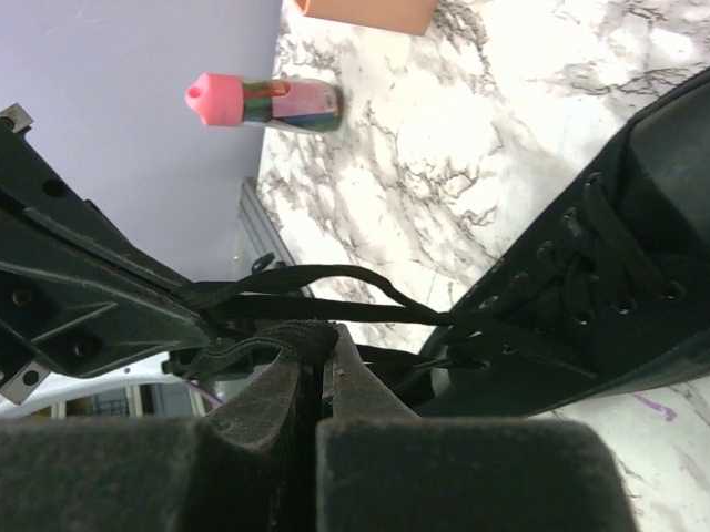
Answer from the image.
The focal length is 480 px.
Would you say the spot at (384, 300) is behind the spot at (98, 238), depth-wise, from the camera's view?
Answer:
Yes
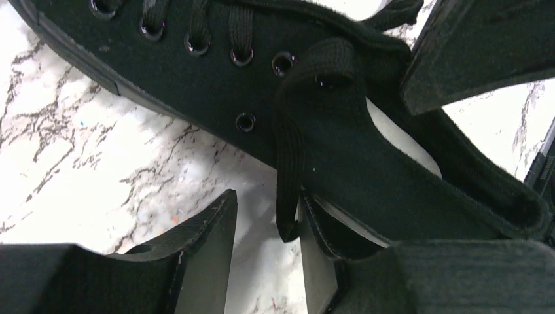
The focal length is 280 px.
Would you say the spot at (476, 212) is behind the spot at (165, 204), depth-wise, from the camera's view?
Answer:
No
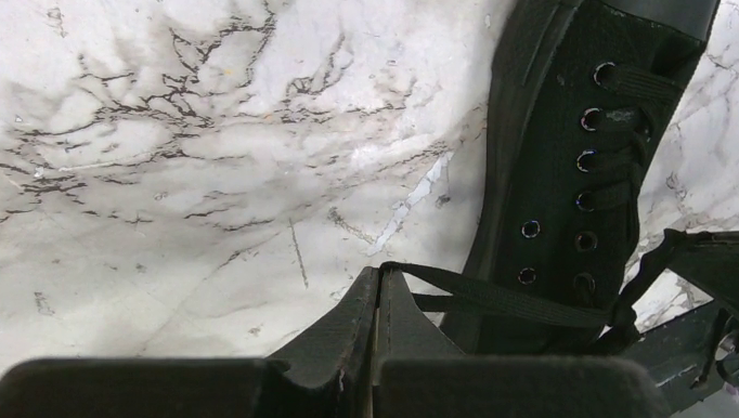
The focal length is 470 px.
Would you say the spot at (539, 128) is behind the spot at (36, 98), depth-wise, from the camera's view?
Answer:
Yes
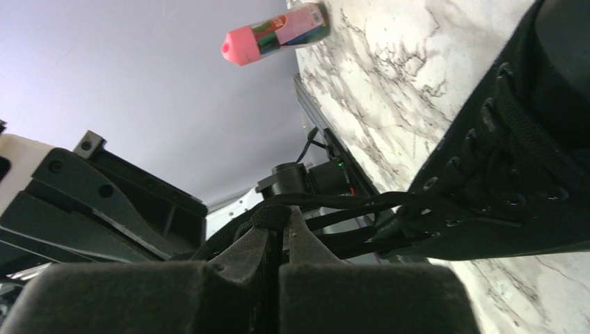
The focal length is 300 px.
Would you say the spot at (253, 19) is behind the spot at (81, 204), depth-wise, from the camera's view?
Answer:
Yes
